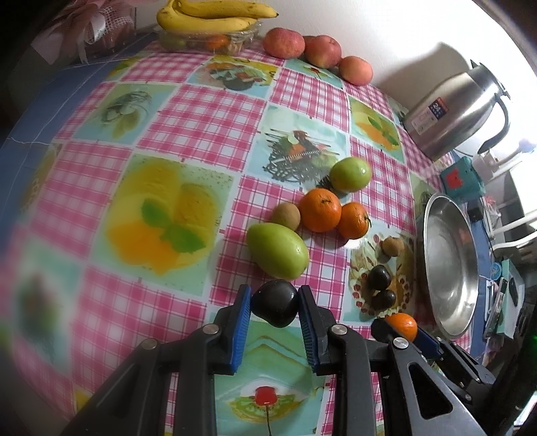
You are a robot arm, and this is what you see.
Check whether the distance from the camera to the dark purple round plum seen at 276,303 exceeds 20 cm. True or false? False.
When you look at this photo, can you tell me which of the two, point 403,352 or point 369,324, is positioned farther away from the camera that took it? My answer is point 369,324.
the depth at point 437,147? 30.0 cm or so.
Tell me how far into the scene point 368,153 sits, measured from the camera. About 25.9 cm from the camera.
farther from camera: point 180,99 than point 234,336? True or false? True.
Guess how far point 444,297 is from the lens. Somewhere near 23.8 cm.
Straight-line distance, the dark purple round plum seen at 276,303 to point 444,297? About 31.4 cm, straight-line.
